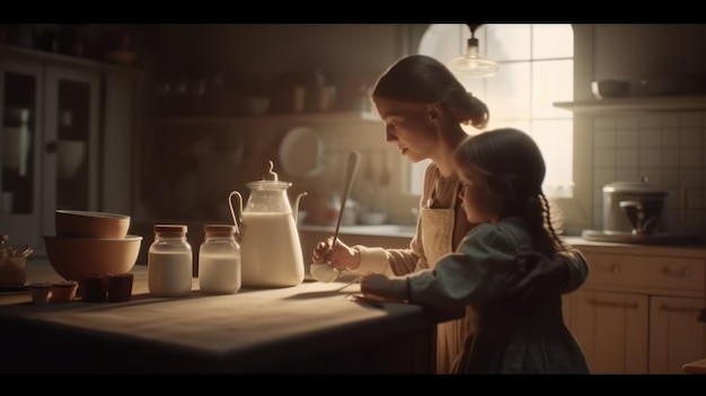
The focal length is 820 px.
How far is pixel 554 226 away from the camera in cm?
158

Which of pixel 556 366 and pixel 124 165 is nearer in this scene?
pixel 556 366

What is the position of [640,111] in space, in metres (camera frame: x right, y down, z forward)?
(1.26, -0.38, 3.62)

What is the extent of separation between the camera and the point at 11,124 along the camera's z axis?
426 centimetres

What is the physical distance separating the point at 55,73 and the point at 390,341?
11.6 feet

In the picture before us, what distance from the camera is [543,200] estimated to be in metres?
1.53

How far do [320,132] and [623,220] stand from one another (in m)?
1.82

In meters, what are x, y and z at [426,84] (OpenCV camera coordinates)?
(0.16, -0.25, 1.79)

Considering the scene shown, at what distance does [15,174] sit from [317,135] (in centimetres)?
160

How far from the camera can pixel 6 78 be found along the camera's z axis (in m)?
4.21

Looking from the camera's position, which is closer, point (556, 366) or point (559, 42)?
point (556, 366)

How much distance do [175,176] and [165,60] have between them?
2.47 feet

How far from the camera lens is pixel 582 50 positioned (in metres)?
3.84

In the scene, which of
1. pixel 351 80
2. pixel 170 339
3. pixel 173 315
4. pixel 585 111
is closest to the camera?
pixel 170 339

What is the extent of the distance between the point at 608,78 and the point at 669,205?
2.10 feet

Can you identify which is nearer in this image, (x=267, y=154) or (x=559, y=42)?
(x=559, y=42)

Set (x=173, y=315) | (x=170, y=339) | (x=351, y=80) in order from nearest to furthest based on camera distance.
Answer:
(x=170, y=339) → (x=173, y=315) → (x=351, y=80)

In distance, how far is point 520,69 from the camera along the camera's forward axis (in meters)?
4.11

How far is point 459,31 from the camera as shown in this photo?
4.30 metres

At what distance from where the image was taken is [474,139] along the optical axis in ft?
4.91

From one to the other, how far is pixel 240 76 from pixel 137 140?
29.4 inches

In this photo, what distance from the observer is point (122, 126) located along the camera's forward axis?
4.87m

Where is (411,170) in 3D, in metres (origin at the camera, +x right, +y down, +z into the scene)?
(0.31, -0.14, 4.38)
